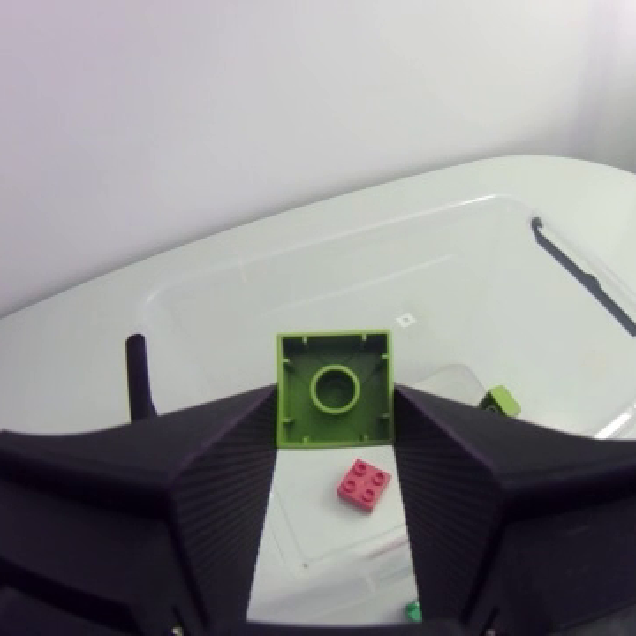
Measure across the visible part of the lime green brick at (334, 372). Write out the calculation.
True size ≈ 3.1 cm
Edges: (334, 333), (334, 446)
Apparent size = 446 - 333 = 113 px
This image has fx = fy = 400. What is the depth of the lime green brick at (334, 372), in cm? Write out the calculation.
Distance from the camera = focal length * true size / apparent size = 400 * 3.1 / 113 = 11.0 cm
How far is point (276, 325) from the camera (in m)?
0.264
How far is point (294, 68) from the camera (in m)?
0.467
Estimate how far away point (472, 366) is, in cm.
37.7
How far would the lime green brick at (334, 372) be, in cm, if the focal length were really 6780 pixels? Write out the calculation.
Distance from the camera = focal length * true size / apparent size = 6780 * 3.1 / 113 = 186.0 cm
